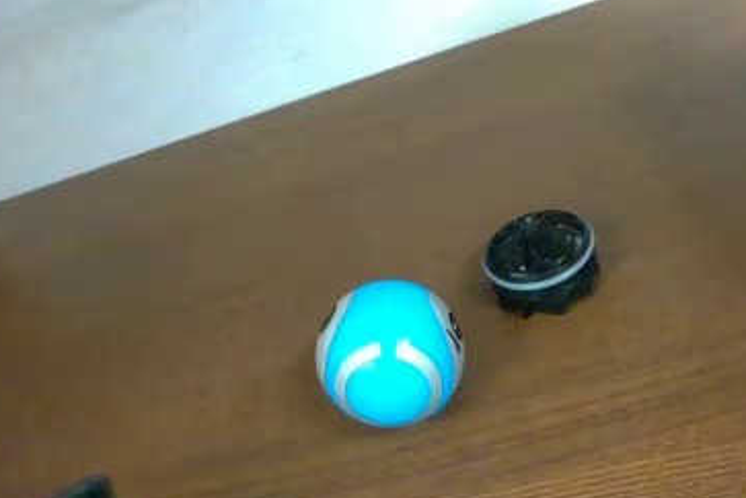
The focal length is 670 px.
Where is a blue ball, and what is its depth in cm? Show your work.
Pixel: (389, 354)
Edges: (390, 280), (390, 427)
Size in the image = 427 - 280 = 147 px
True size: about 5.7 cm
Depth = focal length * true size / size in the image = 670 * 5.7 / 147 = 26.0 cm
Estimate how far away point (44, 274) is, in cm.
51.2
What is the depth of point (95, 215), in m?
0.564
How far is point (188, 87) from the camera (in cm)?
59.8
